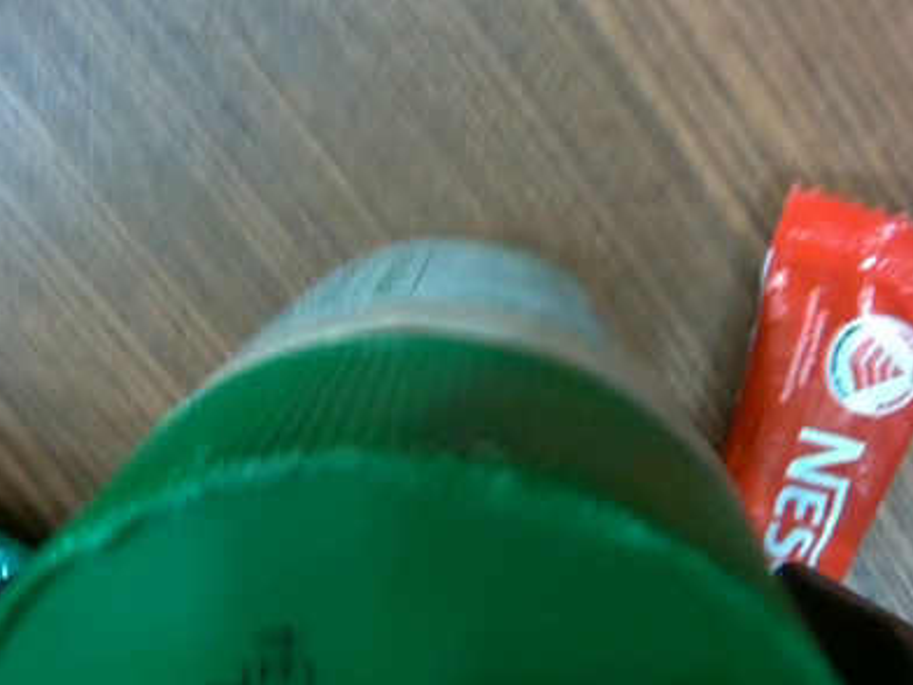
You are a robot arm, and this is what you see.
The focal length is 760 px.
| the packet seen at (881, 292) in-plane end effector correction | 7.1 cm to the right, 2.7 cm up. |
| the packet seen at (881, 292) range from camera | 11.6 cm. |
